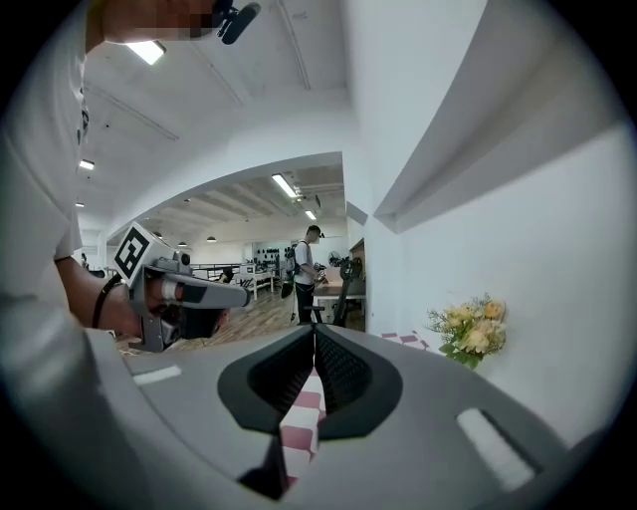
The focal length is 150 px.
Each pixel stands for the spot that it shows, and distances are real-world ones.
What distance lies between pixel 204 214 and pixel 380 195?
19.152ft

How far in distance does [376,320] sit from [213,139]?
2798mm

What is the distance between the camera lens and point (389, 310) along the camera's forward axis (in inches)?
40.20

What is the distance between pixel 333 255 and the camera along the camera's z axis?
4903mm

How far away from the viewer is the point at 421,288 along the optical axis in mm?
670

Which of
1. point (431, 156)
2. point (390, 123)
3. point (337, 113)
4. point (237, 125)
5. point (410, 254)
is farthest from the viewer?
point (237, 125)

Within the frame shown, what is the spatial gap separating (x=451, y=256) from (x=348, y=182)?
3.010ft

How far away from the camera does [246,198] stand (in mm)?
4378

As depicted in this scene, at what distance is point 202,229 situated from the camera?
16.808 ft

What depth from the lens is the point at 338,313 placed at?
1.15m

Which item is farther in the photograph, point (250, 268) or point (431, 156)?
point (250, 268)

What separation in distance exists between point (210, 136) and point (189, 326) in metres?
2.56

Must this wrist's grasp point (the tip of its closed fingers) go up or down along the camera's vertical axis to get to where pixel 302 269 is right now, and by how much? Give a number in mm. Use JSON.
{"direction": "down", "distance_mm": 179}

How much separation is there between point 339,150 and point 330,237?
12.314ft

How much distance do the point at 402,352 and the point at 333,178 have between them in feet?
12.02

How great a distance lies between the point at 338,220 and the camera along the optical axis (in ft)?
16.17

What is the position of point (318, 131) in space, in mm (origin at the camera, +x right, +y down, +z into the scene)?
(-9, -1204, 1260)

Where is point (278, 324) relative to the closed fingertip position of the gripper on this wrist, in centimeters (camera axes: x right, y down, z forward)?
(-74.3, 125.7, 246.8)

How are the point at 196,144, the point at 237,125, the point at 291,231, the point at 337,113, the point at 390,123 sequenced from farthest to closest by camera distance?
the point at 291,231 > the point at 196,144 > the point at 237,125 > the point at 337,113 > the point at 390,123

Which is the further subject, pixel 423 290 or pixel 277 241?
pixel 277 241

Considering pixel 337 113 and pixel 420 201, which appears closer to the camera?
pixel 420 201

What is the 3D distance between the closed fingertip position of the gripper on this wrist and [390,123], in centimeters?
72.9

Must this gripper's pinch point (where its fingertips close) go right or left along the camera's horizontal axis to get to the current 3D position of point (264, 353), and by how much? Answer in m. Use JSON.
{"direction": "left", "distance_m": 0.020}

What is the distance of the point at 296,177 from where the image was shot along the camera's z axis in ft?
11.05

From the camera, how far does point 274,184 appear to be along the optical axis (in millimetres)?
3959

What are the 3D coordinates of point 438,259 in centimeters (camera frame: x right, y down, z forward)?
(48.7, 2.6, 51.9)

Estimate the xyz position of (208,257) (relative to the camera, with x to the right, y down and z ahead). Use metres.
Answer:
(-4.258, 0.168, 5.055)
